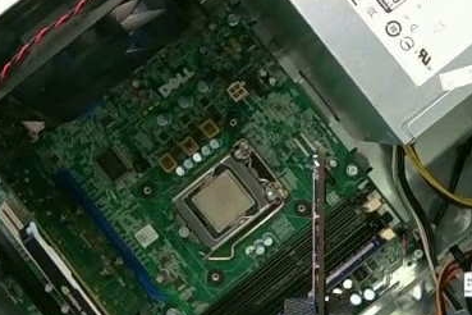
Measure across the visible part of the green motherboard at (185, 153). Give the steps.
Real span ≈ 24.1 cm
Edges: (8, 293), (285, 74)
Span in the image = √((285 − 8)² + (293 − 74)²) = 353 px
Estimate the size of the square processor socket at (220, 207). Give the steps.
Real span ≈ 6.6 cm
Edges: (193, 231), (268, 168)
Span in the image = √((268 − 193)² + (231 − 168)²) = 98 px
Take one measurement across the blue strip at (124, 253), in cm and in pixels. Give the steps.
Real span ≈ 11.2 cm
Edges: (59, 170), (162, 301)
Span in the image = √((162 − 59)² + (301 − 170)²) = 167 px
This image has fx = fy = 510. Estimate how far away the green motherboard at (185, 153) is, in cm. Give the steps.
Distance from the camera = focal length × real span ÷ span in the image = 510 × 24.1 ÷ 353 = 34.8 cm
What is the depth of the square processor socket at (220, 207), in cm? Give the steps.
Distance from the camera = focal length × real span ÷ span in the image = 510 × 6.6 ÷ 98 = 34.3 cm
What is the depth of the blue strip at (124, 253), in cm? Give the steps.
Distance from the camera = focal length × real span ÷ span in the image = 510 × 11.2 ÷ 167 = 34.2 cm
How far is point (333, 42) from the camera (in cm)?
20.8
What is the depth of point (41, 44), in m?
0.203
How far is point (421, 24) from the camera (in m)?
0.208
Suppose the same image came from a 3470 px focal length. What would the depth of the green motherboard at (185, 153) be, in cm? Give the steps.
Distance from the camera = focal length × real span ÷ span in the image = 3470 × 24.1 ÷ 353 = 236.9 cm
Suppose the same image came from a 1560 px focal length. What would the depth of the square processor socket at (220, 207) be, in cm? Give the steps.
Distance from the camera = focal length × real span ÷ span in the image = 1560 × 6.6 ÷ 98 = 105.1 cm
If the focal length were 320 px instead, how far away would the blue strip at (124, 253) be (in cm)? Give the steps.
Distance from the camera = focal length × real span ÷ span in the image = 320 × 11.2 ÷ 167 = 21.5 cm
